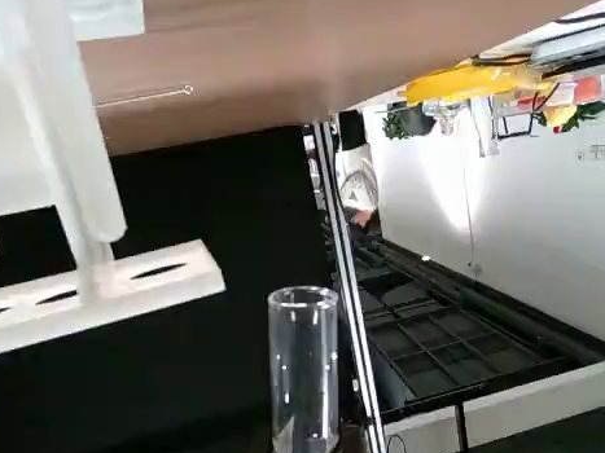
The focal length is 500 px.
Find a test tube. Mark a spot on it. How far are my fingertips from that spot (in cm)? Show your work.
Where the fingertips would meet: at (311, 452), depth ≈ 15.6 cm
Test tube: at (302, 311), depth ≈ 13.4 cm
Forward = object depth − fingertip depth = 13.4 − 15.6 = -2.2 cm
Right of the fingertips ≈ -0.1 cm
Down from the fingertips ≈ -4.5 cm
Total distance = √(forward² + right² + down²) = √((-2.2)² + (-0.1)² + (-4.5)²) = 5.0 cm
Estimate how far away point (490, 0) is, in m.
0.281
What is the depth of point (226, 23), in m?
0.229
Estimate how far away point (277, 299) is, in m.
0.137
